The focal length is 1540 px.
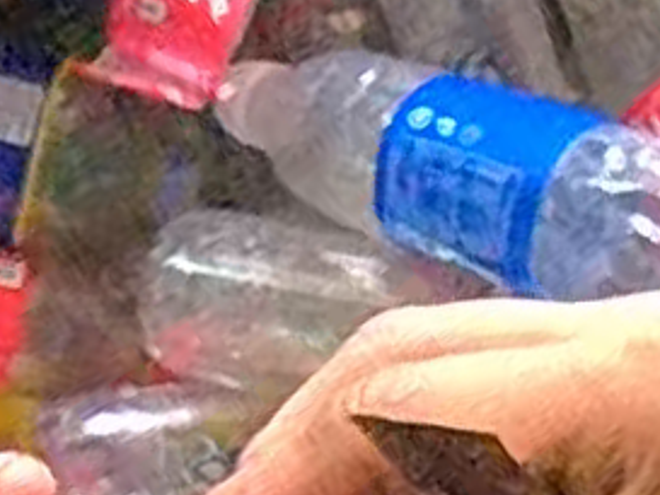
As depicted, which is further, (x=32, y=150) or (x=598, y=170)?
(x=32, y=150)

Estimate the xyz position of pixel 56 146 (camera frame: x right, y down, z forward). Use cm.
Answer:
(-9.7, -3.6, 56.2)

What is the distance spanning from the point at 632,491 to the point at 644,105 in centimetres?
32.1

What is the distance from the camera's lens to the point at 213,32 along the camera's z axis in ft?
1.83

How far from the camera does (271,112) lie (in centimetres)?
57.1

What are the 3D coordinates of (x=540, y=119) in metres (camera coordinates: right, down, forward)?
(0.070, -0.043, 0.508)

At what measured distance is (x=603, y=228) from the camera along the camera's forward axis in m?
0.47

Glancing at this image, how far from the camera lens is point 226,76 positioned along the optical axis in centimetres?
58.6

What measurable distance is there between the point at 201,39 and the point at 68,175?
69 millimetres

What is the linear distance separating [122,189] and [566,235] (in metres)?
0.19

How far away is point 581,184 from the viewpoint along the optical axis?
472mm

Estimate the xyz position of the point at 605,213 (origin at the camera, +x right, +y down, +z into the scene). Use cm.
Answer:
(8.5, -1.1, 46.9)

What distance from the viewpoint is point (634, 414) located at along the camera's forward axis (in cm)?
21.7

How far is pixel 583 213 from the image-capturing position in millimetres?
471

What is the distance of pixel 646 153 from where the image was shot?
477mm

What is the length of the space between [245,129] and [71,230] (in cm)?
7.4

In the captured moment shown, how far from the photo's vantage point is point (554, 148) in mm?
490

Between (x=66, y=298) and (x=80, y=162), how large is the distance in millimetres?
55

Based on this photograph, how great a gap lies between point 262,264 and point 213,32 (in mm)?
85
